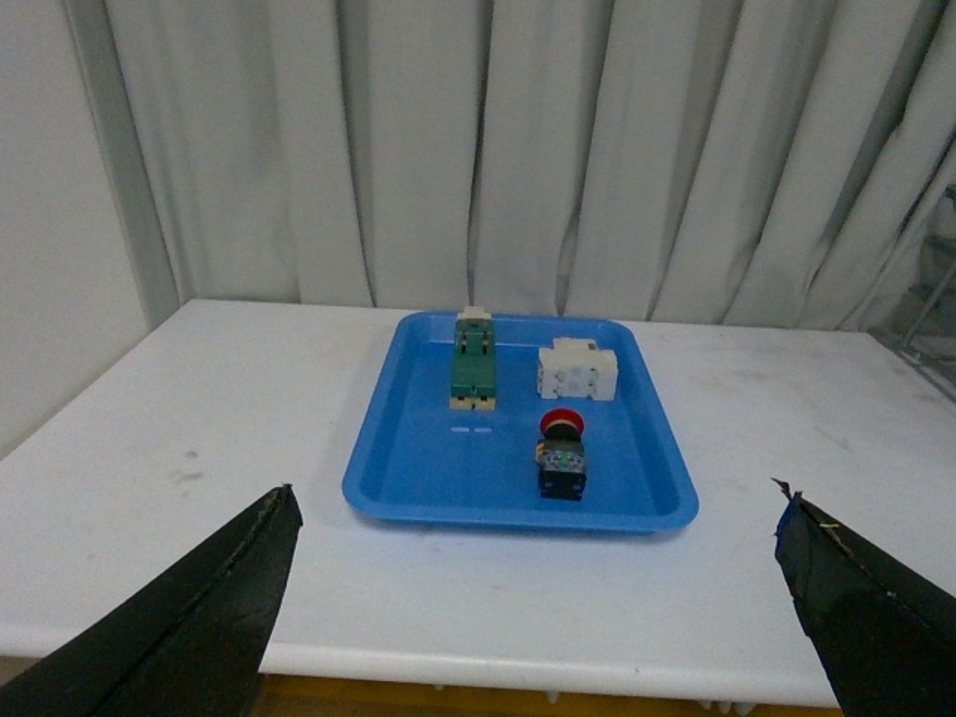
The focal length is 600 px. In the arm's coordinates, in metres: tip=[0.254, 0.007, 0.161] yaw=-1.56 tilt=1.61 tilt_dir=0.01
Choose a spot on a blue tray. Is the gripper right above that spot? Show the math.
Blue tray: at (405, 465)
Spot straight below the gripper: below the image
Offset right in the image: about -0.060 m
Offset up in the image: about 0.322 m
Image right, in the arm's axes = (cos(yaw), sin(yaw)) = (cos(-1.56), sin(-1.56)) = (0.011, -1.000)
Image up, in the arm's axes = (-sin(yaw), cos(yaw)) = (1.000, 0.011)
Move = offset right * image right + offset up * image up = -0.060 * (0.011, -1.000) + 0.322 * (1.000, 0.011) = (0.321, 0.064) m
Goal = tip + move = (0.254, 0.007) + (0.321, 0.064) = (0.575, 0.071) m
Length of the move = sqrt(0.321^2 + 0.064^2) = 0.327 m
Lined up (within 0.02 m)? 0.327 >= 0.02, so no
